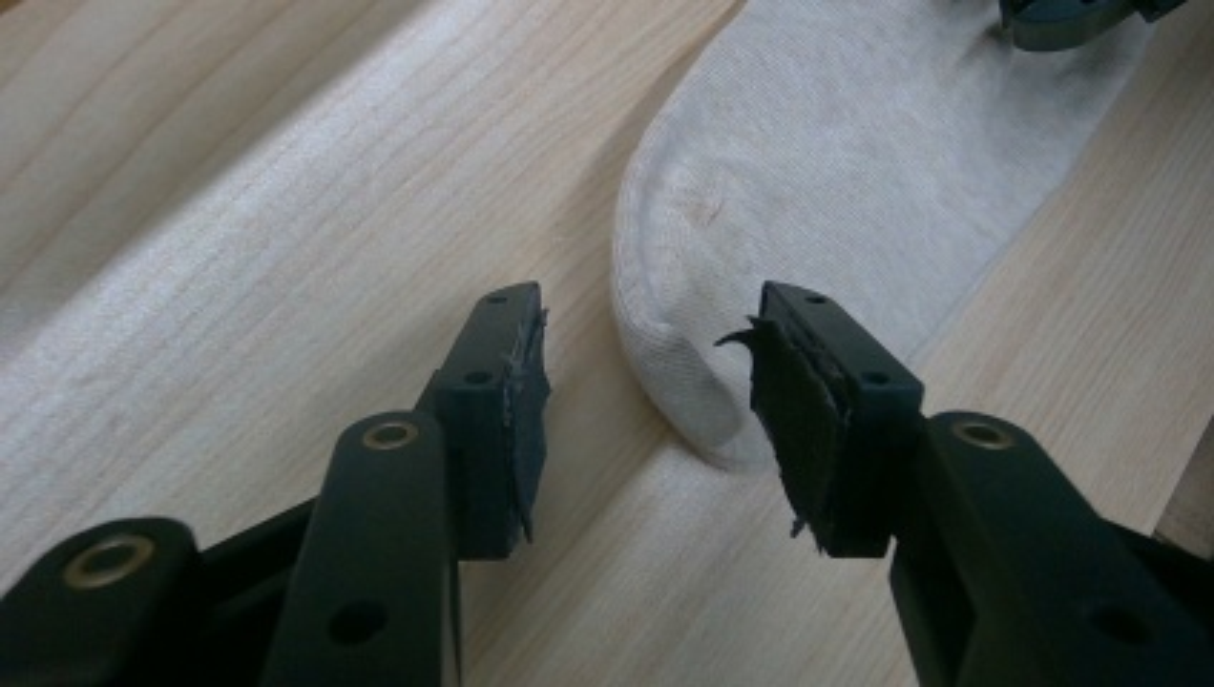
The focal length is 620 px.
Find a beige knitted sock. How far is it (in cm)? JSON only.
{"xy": [843, 158], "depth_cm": 14.3}
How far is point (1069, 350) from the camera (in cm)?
15.3
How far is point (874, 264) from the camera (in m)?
0.14
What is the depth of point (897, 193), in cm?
14.5
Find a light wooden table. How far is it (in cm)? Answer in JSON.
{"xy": [227, 216], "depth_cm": 10.8}
